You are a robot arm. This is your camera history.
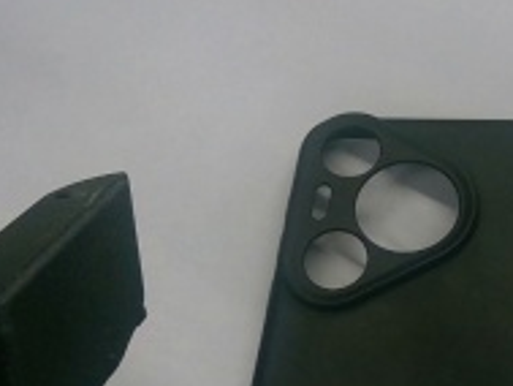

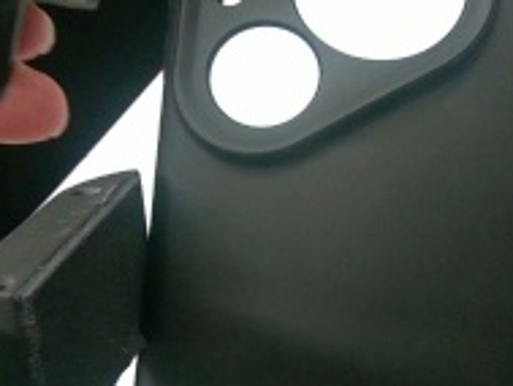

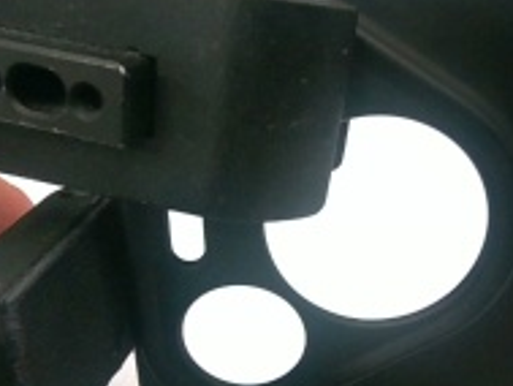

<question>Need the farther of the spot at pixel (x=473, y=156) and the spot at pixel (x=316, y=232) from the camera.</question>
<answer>The spot at pixel (x=316, y=232) lies farther out.</answer>
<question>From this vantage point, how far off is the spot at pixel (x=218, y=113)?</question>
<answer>5.2 centimetres from the camera.</answer>
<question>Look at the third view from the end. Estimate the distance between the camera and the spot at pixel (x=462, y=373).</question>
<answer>Approximately 13.4 centimetres.</answer>
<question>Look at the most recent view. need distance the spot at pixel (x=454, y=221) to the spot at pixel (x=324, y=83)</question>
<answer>~20.1 centimetres</answer>
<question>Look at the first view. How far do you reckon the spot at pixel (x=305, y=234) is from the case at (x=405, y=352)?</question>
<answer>The distance is about 4.3 centimetres.</answer>
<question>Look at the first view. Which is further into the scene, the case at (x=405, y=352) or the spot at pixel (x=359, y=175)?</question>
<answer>The spot at pixel (x=359, y=175), I'd say.</answer>
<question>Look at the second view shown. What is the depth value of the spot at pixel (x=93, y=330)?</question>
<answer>Its depth is about 7.7 centimetres.</answer>
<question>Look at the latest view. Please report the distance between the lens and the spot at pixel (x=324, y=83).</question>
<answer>I'd say 5.9 centimetres.</answer>
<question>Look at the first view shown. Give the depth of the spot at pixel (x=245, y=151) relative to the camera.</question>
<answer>That's 20.2 centimetres.</answer>
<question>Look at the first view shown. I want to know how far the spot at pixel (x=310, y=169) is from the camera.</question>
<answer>The depth is 17.7 centimetres.</answer>
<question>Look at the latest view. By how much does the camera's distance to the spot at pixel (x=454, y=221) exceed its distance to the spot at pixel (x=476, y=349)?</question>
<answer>That's about 15.9 centimetres.</answer>
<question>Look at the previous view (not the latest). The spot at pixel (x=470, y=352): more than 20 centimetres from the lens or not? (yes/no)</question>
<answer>no</answer>
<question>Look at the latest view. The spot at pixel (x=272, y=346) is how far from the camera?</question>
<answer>About 23.8 centimetres.</answer>
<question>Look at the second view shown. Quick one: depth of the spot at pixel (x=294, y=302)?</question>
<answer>Depth: 8.3 centimetres.</answer>
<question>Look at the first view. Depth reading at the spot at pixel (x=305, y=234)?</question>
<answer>About 16.5 centimetres.</answer>
